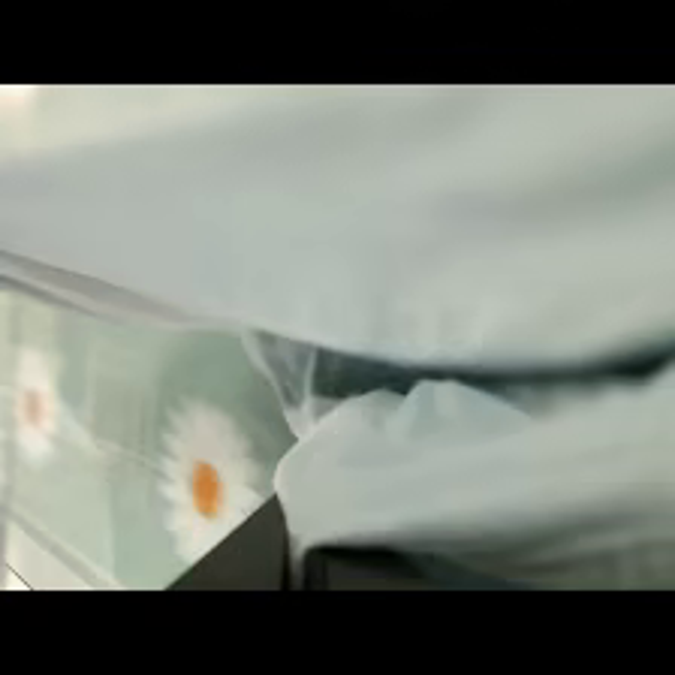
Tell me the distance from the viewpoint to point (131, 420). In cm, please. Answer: 56.7 centimetres
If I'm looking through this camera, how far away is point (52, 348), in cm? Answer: 69.2 centimetres
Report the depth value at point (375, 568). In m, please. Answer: 0.141 metres
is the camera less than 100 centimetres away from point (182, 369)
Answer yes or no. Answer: yes
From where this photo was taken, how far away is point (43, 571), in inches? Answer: 28.2 inches
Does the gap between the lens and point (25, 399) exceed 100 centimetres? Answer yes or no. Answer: no
